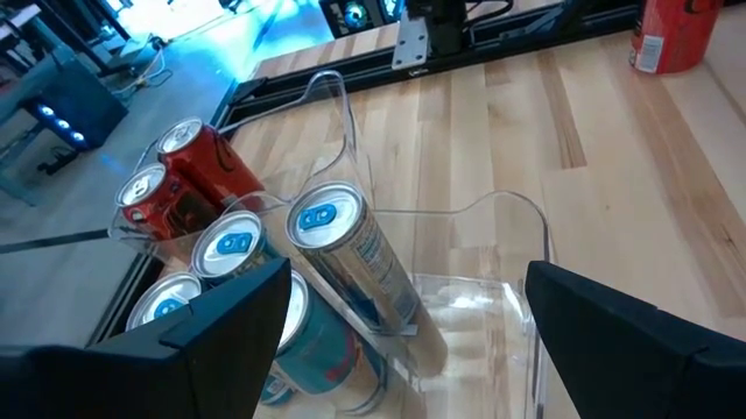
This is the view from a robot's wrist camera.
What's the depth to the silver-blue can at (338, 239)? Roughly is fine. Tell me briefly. Its depth is about 221 mm.
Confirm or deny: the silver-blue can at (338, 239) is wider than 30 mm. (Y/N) Y
